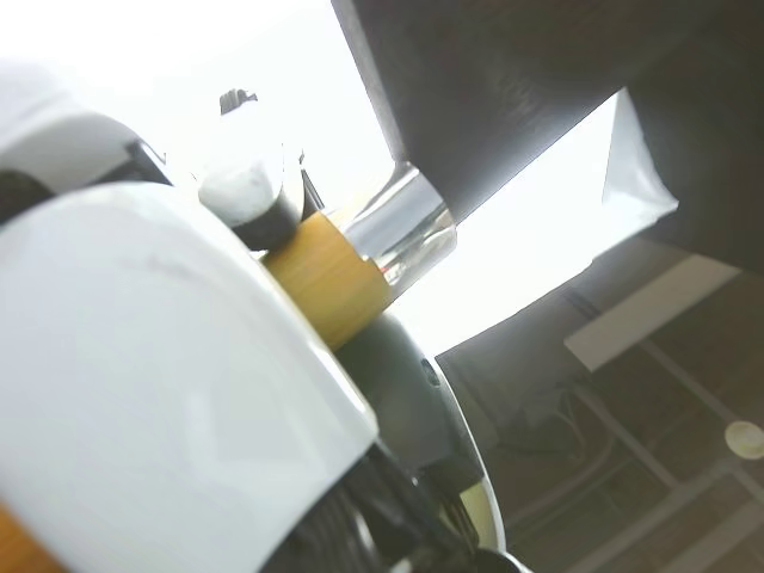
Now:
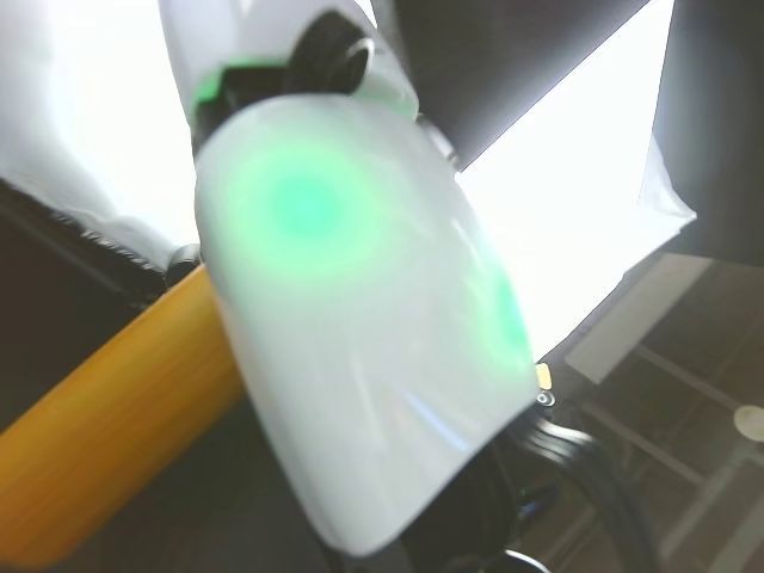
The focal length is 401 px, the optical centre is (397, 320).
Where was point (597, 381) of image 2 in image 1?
[591, 369]
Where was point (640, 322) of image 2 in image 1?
[651, 317]
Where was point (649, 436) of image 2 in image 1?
[636, 433]
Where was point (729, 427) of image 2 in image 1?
[720, 439]
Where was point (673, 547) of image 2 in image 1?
[630, 541]
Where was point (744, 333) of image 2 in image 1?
out of view
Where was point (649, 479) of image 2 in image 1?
[626, 474]
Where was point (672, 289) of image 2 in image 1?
[695, 288]
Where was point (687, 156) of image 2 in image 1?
[669, 136]
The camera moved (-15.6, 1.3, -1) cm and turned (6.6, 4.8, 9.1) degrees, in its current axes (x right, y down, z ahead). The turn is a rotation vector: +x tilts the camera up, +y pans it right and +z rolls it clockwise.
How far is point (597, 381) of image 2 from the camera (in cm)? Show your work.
Same point in image 1: (591, 369)
Lens distortion: small
Without the rotation = (591, 369) rotated by (-6.6, -4.8, -9.1) degrees = (563, 386)
Disparity in x = 563 - 597 = -34 px
Pixels from centre = 563 - 397 = 166 px
Depth = (focal length * move right - pixels from centre * move ahead) / disparity = (401 * (-15.6) - 166 * (-1)) / (-34) = (-6255.6 - (-166)) / (-34) = -6089.6 / (-34) = 179.1 cm
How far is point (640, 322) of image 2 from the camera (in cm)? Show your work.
Same point in image 1: (651, 317)
Lens distortion: too large to triangulate
Estimated depth ~ 181.6 cm
